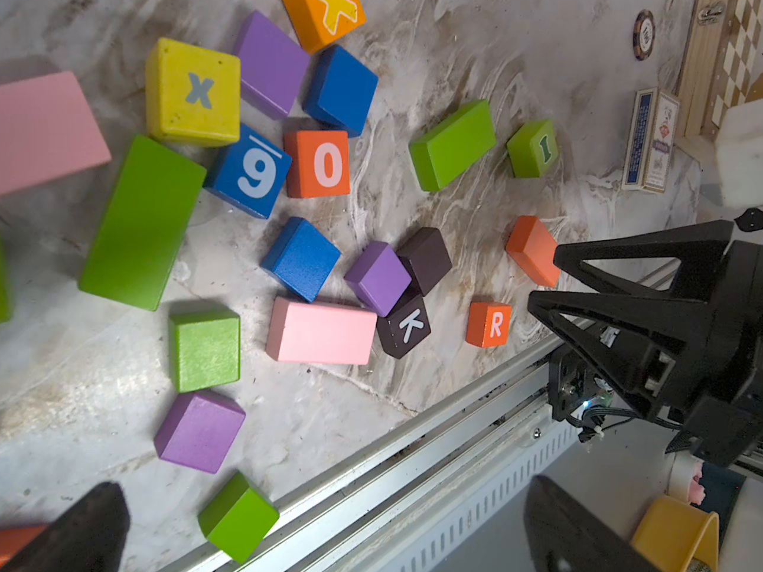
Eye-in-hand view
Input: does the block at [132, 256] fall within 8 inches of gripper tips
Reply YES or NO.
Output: YES.
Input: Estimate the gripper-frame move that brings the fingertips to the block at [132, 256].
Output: 3.0 inches to the left, 0.9 inches up and 3.1 inches forward.
